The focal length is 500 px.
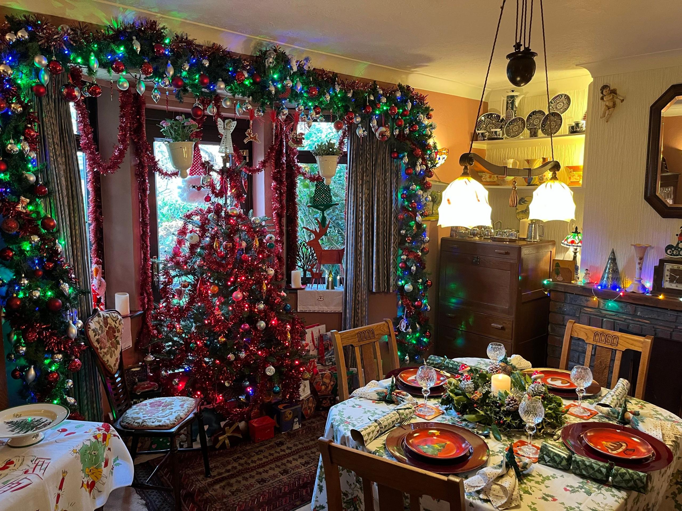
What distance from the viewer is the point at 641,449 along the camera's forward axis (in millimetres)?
1794

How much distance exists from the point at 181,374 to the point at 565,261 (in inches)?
126

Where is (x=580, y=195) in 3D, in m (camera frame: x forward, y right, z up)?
(4.31, 2.08, 0.52)

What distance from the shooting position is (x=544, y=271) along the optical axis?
429 cm

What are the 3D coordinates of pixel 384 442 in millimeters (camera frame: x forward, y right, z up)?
(1884, 166, -710)

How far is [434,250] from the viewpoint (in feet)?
15.6

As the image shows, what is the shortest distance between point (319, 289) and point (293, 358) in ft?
2.65

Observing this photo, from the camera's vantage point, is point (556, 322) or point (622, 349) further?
point (556, 322)

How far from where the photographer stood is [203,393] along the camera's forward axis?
331 cm

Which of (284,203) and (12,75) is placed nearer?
(12,75)

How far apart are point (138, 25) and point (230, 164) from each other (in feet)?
4.19

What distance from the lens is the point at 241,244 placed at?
3.36 meters

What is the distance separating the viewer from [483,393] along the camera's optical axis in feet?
6.97

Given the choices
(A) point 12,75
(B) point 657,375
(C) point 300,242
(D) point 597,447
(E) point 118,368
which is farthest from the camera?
(C) point 300,242

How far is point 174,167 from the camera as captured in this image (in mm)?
3391

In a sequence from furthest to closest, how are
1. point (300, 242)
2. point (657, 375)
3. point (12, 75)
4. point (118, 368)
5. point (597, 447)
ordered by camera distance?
point (300, 242) → point (657, 375) → point (118, 368) → point (12, 75) → point (597, 447)

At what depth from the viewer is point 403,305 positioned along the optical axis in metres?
4.40

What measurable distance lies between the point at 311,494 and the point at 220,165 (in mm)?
2498

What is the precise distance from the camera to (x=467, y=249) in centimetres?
441

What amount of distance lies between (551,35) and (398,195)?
1687 millimetres

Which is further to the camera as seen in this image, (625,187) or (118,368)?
(625,187)

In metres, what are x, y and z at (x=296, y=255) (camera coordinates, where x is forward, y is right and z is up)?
(4.21, -0.38, 0.00)

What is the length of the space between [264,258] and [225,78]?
1.21 meters
